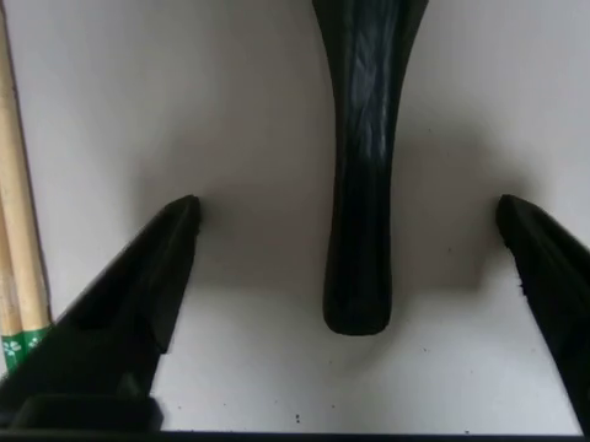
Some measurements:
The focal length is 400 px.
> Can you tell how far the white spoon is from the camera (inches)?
no white spoon visible
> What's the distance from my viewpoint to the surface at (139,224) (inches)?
roughly 5.3 inches
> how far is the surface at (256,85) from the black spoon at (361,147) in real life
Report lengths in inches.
roughly 1.6 inches
